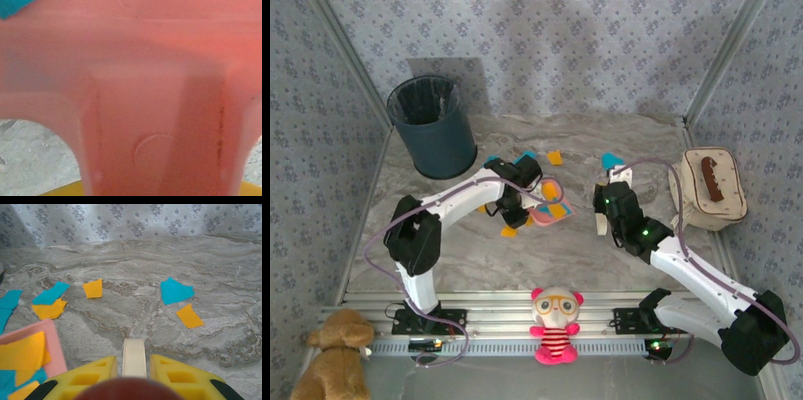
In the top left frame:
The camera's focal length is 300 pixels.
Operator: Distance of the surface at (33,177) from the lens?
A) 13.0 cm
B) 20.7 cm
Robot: B
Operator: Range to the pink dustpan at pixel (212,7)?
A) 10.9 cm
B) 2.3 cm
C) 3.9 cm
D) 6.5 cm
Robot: D
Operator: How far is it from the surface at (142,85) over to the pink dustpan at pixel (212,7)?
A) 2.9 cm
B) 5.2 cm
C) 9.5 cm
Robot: A
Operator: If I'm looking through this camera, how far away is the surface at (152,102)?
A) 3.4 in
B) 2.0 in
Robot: B
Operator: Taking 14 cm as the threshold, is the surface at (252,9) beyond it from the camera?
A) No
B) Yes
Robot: A
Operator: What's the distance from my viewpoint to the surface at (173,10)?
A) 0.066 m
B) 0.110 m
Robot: A
